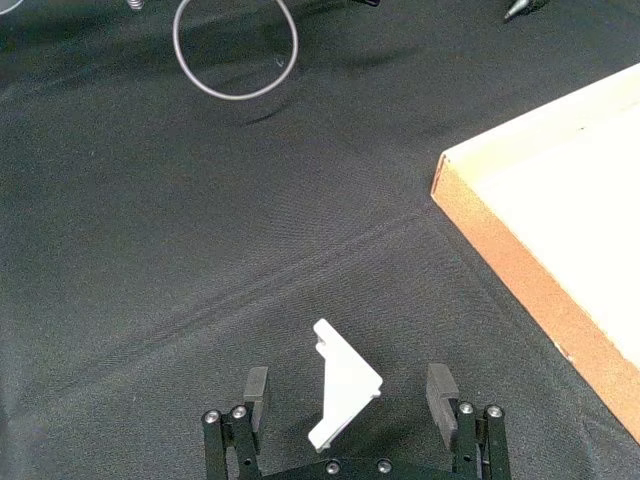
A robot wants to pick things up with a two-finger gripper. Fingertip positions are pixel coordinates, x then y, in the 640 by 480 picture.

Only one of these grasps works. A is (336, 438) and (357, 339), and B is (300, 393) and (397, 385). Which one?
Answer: B

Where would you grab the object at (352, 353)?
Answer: [[299, 394], [395, 377]]

